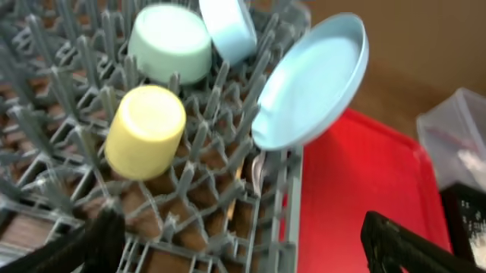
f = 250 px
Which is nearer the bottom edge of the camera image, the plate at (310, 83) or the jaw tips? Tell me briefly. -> The jaw tips are closer to the bottom edge than the plate at (310, 83).
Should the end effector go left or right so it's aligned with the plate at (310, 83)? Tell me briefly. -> Should be right.
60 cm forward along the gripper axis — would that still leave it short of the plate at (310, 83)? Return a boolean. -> False
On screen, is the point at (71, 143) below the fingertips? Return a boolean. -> False.
